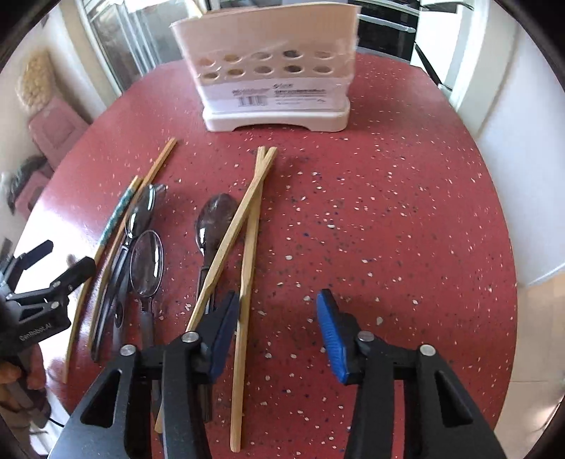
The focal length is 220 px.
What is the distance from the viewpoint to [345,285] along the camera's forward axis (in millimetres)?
130

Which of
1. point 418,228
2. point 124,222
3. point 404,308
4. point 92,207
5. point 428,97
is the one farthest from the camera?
point 428,97

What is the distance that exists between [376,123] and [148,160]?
260mm

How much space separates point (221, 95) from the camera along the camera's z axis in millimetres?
167

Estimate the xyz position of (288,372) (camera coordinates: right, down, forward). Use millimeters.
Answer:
(7, 77, 111)

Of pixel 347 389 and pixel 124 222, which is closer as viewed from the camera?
pixel 347 389

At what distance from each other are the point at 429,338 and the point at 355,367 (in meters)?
0.087

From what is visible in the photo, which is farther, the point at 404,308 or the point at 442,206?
the point at 442,206

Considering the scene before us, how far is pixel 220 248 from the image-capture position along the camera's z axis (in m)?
0.141

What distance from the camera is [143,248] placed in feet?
0.478

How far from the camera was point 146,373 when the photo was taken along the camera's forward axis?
0.199 feet

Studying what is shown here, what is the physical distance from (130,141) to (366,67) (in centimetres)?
42.1

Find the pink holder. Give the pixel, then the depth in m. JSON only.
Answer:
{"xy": [272, 71], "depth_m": 0.140}

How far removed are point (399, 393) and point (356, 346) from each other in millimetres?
75

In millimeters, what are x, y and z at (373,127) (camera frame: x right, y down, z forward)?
(105, -123, 195)

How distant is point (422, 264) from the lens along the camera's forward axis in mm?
129

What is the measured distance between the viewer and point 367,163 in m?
0.171

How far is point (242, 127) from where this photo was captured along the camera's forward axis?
8.12 inches
